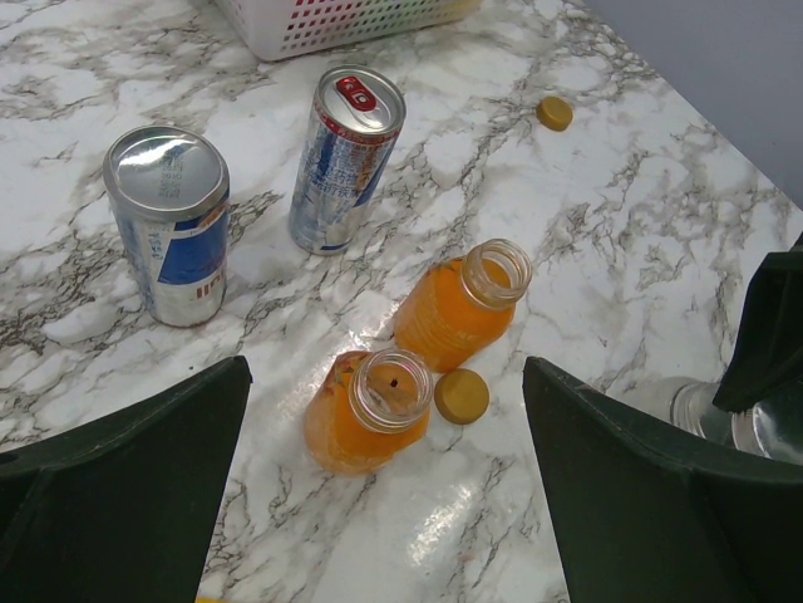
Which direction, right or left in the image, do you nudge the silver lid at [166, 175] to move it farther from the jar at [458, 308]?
left
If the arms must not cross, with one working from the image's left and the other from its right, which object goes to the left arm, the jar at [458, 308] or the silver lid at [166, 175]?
the silver lid
